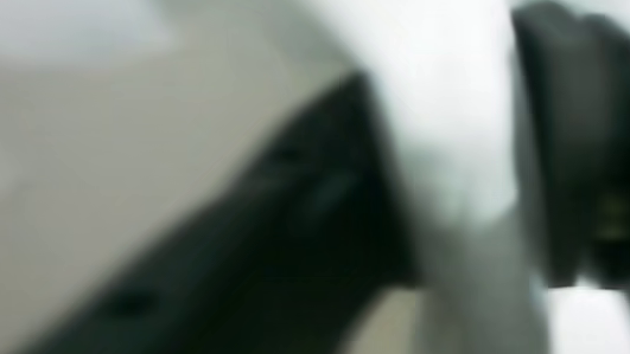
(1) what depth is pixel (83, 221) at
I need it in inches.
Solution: ~4.4 inches
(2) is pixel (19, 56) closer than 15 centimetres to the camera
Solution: Yes
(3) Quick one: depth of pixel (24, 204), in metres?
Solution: ~0.112 metres
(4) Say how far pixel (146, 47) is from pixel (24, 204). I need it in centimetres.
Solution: ~2.9 centimetres
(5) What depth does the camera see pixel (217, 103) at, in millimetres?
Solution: ~107 millimetres
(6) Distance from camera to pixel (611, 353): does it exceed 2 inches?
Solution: Yes
